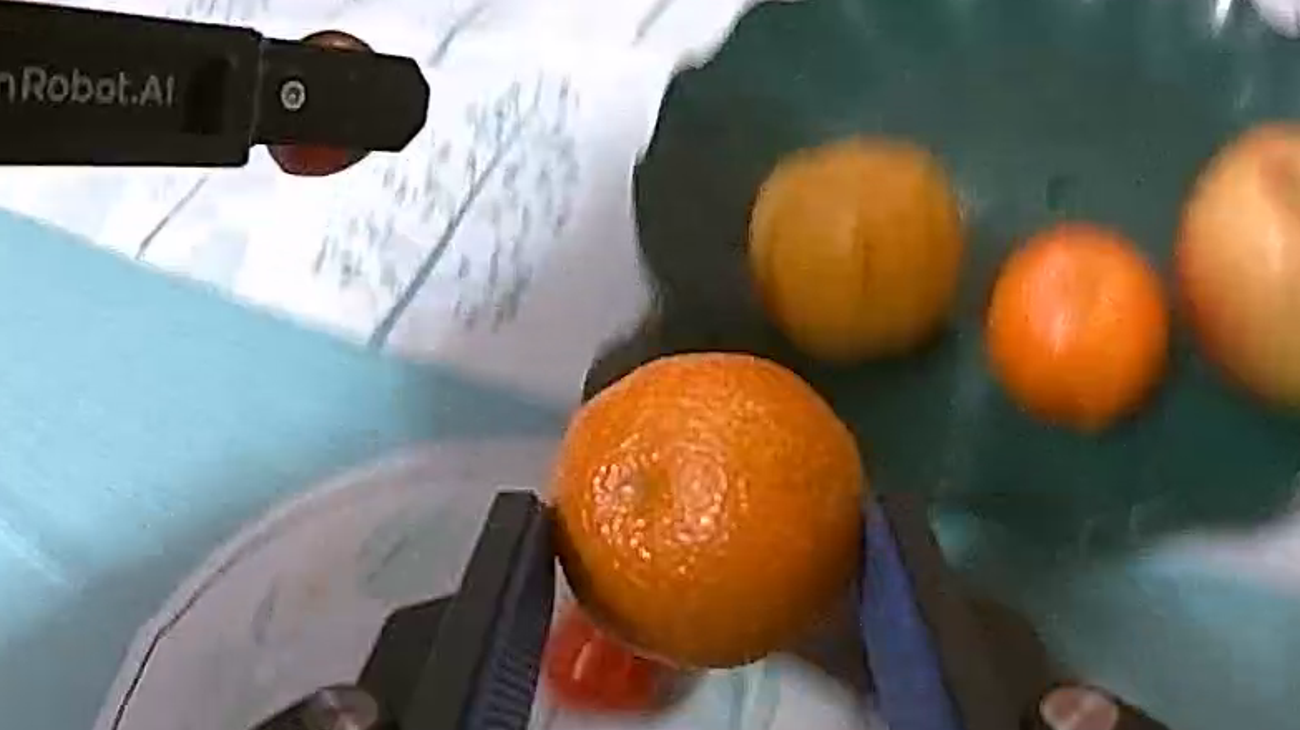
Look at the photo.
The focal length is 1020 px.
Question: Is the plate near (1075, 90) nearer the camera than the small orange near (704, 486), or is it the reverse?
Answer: Pretty sure it's the small orange.

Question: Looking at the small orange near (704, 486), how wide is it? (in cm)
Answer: That'd be about 4 cm.

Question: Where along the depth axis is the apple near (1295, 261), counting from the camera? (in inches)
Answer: 8 in from the camera.

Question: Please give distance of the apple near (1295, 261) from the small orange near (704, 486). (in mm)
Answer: Approximately 156 mm.

